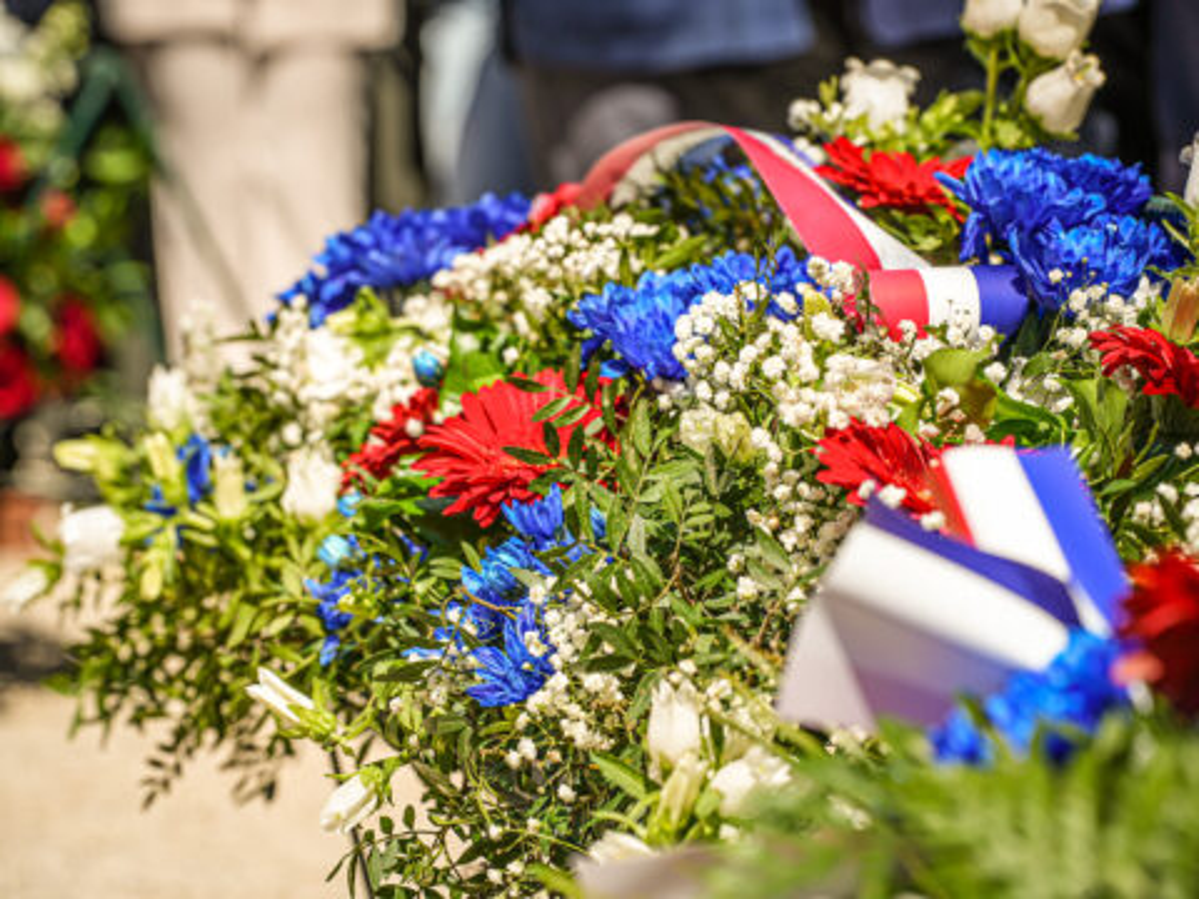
Q: What's the real length of the white flower cluster at pixel (545, 265), longest dimension in inches?
A: ~5.1 inches
Q: Length of the straight line joining the tricolor ribbon at pixel (823, 228) and the white flower cluster at pixel (545, 265) in inches?
A: ~6.4 inches
